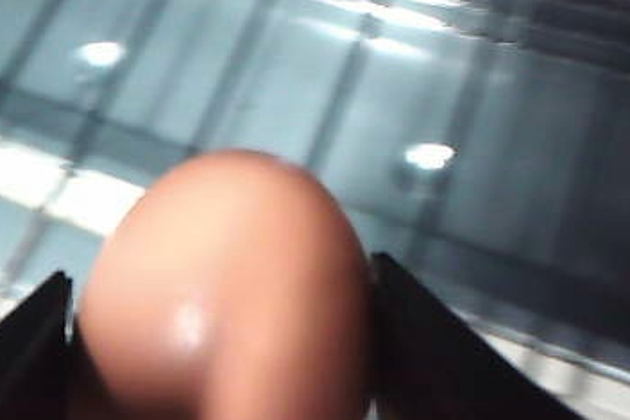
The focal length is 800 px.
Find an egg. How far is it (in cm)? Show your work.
Pixel: (221, 367)
Opposite edges: (76, 338), (369, 338)
Apparent size = 369 − 76 = 293 px
True size ≈ 3.7 cm
Depth = focal length × true size / apparent size = 800 × 3.7 / 293 = 10.1 cm
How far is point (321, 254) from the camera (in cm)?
10.4
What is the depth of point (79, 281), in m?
0.21
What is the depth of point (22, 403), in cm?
9.1
